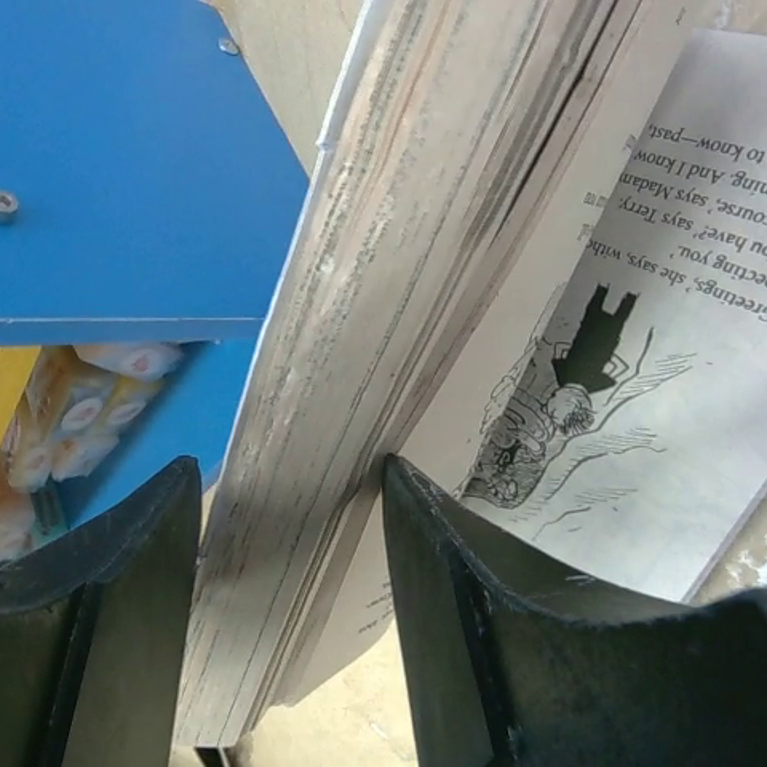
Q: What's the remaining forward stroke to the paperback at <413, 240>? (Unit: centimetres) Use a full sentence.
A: The fingertips would draw level with the paperback at <413, 240> after a forward move of 1.2 centimetres.
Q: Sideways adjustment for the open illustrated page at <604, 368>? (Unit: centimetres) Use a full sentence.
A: The lateral shift required before the jaws line up with the open illustrated page at <604, 368> is 9.1 centimetres right.
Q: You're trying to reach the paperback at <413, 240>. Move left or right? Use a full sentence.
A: Relative to the end effector, the paperback at <413, 240> falls on the right.
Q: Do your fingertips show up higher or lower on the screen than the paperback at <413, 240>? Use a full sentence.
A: In the camera image, the fingertips appear lower than the paperback at <413, 240>.
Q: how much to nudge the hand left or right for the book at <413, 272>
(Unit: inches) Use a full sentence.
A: Taken left-right from the claw, the book at <413, 272> is located 0.9 inches right.
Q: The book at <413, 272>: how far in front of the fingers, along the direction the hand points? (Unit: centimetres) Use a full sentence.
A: Ignoring sideways offset, the book at <413, 272> is ahead of the fingertips along the approach axis by 1.1 centimetres.
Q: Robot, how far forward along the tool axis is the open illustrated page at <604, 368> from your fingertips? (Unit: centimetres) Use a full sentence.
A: Looking down the gripper's axis, the fingertips are behind the open illustrated page at <604, 368> by 4.1 centimetres.
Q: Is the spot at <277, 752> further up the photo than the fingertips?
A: No.
